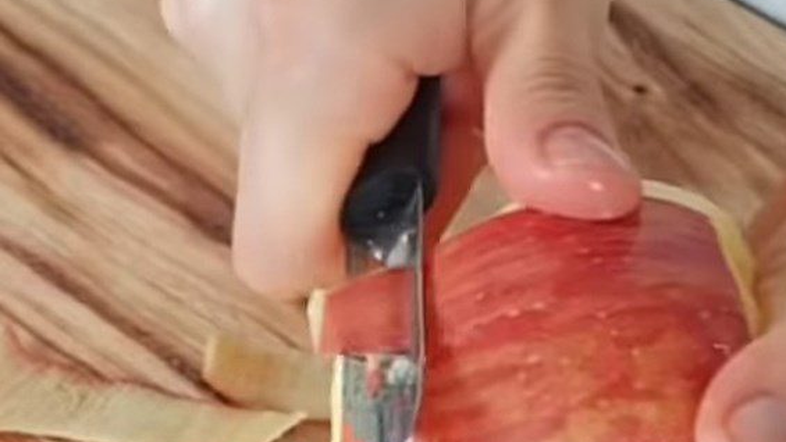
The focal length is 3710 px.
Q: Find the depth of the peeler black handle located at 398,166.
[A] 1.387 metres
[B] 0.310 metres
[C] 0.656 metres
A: [C]
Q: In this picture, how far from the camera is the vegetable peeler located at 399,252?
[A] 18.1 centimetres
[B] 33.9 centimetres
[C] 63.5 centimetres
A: [C]
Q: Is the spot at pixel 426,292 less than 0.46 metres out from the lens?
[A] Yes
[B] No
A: [B]
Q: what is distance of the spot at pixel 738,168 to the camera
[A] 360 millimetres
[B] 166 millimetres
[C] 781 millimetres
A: [C]
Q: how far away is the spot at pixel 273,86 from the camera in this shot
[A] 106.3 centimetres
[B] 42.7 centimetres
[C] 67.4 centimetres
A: [C]
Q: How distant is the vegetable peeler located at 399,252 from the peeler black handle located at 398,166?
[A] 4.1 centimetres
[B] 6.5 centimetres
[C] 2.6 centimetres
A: [C]
